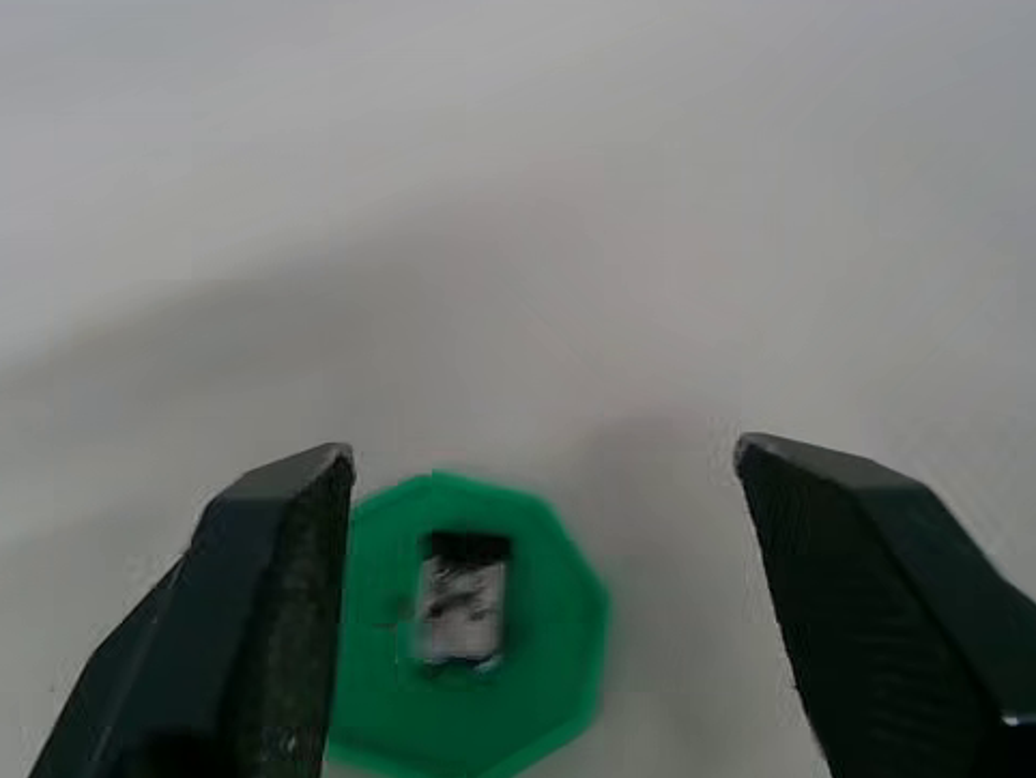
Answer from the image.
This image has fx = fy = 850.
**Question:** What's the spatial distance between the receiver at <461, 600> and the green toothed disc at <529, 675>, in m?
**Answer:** Roughly 0.014 metres

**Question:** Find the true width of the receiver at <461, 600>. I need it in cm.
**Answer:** Roughly 1.3 centimetres

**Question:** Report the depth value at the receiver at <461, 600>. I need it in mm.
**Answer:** Roughly 124 millimetres

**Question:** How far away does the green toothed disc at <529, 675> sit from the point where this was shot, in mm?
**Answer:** Roughly 119 millimetres

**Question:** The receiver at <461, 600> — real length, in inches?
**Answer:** Roughly 0.8 inches

